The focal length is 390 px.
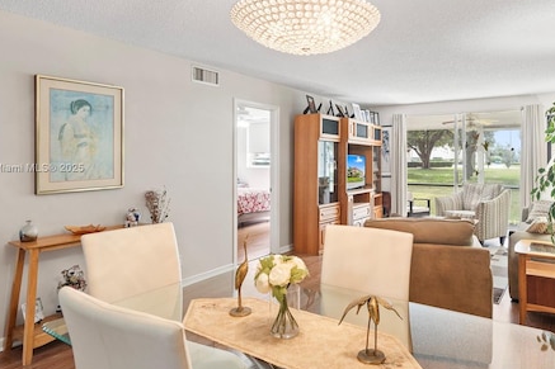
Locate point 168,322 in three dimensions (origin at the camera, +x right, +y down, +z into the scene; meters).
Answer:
(-0.24, 0.31, 0.94)

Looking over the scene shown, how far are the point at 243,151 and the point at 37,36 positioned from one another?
22.3 ft

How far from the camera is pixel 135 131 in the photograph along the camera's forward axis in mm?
3778

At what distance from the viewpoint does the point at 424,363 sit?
1.42 metres

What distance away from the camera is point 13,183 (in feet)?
10.1

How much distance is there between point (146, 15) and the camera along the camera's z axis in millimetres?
2911

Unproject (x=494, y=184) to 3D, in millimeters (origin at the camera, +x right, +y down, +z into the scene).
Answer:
(3512, 3, 5986)

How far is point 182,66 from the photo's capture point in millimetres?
4136

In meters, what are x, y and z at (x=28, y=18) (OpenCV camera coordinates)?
(-1.78, -1.21, 3.07)

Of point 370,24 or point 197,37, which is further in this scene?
point 197,37

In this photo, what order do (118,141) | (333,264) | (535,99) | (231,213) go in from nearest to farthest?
(333,264)
(118,141)
(231,213)
(535,99)

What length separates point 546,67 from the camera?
403 cm

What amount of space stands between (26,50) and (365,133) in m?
4.69

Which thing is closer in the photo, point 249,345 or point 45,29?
point 249,345

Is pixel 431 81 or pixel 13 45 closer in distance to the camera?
pixel 13 45

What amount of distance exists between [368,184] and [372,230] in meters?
4.67

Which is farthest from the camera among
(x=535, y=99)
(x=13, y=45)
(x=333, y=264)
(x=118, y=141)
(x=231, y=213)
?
(x=535, y=99)

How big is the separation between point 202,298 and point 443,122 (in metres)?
6.25

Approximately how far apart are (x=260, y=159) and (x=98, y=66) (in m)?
6.19

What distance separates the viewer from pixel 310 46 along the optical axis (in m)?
1.68

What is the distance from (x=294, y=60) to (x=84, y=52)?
6.04ft

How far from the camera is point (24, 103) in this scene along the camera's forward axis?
3.09 meters

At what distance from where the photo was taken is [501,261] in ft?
15.5
